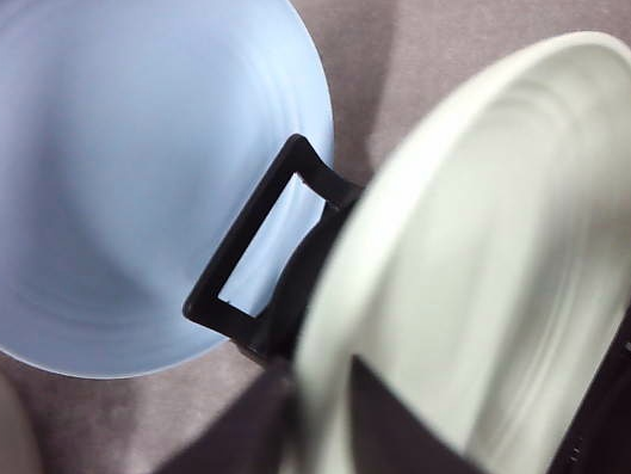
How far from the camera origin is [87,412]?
33.3 cm

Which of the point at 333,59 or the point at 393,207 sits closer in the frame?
the point at 393,207

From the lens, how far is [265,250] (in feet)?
0.984

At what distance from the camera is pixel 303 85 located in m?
0.278

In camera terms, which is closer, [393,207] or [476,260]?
[393,207]

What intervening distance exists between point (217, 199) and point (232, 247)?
3.8 centimetres

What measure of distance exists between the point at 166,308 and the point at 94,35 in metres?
0.134

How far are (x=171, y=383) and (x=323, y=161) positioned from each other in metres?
0.162

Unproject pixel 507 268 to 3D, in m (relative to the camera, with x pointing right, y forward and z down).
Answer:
(0.056, 0.159, 0.009)

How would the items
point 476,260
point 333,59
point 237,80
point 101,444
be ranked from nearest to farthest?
point 476,260 < point 237,80 < point 101,444 < point 333,59

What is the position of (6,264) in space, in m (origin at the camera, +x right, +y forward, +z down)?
(-0.128, 0.225, 0.011)

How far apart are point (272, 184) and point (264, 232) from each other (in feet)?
0.133

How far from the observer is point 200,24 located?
0.249m

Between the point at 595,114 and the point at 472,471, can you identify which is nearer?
the point at 472,471

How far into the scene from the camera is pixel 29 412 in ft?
1.132

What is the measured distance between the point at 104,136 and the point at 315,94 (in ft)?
0.347

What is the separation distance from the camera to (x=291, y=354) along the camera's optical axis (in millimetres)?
291

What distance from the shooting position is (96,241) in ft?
0.833

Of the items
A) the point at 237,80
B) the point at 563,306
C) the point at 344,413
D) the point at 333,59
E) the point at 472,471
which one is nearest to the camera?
the point at 472,471

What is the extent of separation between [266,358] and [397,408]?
20.1cm

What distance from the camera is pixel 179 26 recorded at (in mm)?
245

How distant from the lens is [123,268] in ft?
0.874

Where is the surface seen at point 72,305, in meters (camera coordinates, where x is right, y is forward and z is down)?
(-0.112, 0.248, 0.031)
